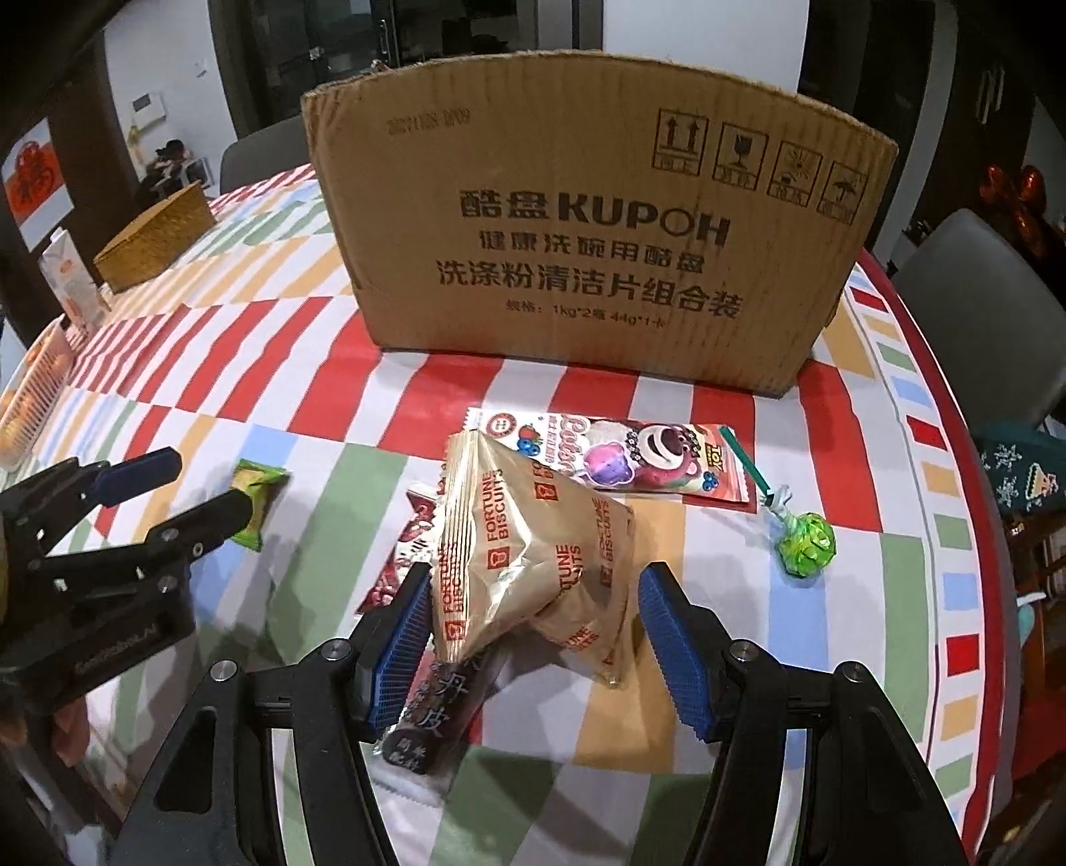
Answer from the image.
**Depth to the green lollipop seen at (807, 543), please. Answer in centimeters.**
Looks like 13.2 cm.

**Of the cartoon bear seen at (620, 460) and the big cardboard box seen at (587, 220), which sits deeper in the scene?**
The farther one is the cartoon bear.

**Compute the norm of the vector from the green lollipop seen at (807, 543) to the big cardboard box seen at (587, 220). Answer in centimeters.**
14.9 cm or so.

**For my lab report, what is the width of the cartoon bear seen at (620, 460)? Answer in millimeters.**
It's about 18 mm across.

